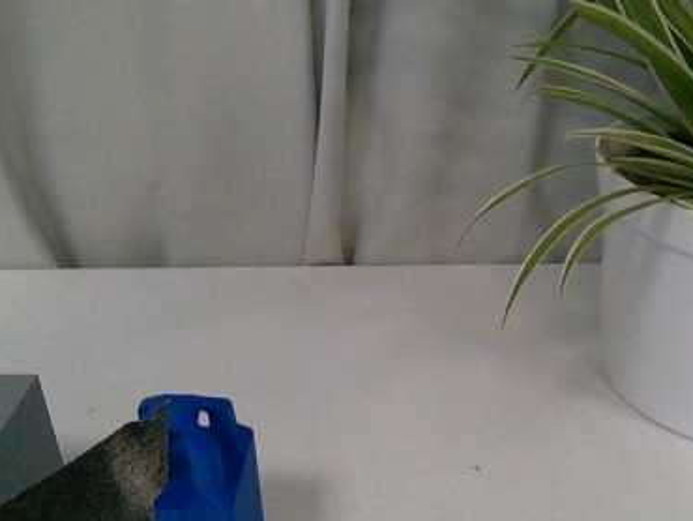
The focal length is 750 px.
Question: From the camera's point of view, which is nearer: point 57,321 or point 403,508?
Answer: point 403,508

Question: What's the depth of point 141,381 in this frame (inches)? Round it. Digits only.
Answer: 18

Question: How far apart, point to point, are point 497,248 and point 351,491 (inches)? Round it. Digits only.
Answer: 10

